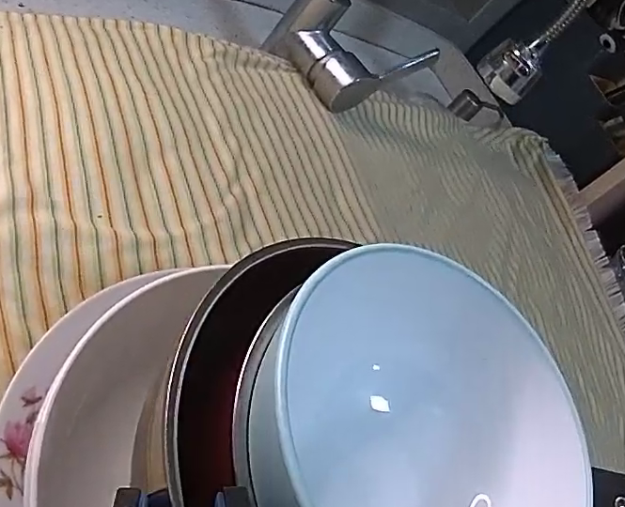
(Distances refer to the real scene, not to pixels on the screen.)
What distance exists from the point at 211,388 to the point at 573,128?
66.4 centimetres

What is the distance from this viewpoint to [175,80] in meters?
0.353

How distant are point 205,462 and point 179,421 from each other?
0.038 ft

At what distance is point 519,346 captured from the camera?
179 millimetres

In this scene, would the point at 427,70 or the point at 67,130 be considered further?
the point at 427,70

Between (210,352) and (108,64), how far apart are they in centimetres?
25.4

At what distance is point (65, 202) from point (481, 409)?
0.197 meters

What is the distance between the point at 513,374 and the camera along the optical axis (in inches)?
6.98

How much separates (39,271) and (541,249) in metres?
0.461

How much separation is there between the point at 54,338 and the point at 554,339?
1.396 feet

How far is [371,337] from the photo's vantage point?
16.0 cm

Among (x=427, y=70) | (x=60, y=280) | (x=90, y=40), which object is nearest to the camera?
(x=60, y=280)

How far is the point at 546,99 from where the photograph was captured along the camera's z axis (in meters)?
0.685

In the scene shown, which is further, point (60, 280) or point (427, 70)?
point (427, 70)

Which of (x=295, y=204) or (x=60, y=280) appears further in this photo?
(x=295, y=204)

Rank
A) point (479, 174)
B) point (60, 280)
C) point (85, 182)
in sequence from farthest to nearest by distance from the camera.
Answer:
point (479, 174), point (85, 182), point (60, 280)

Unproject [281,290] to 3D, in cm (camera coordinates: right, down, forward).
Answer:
(-0.9, 1.1, 16.5)

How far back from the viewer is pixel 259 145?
0.360 metres

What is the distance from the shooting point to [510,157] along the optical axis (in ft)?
2.052

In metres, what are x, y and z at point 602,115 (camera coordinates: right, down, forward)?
(0.362, -0.179, 0.635)

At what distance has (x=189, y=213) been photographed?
0.288 metres

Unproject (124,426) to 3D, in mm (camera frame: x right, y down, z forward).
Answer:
(-58, 54, 168)

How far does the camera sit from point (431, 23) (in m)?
0.697
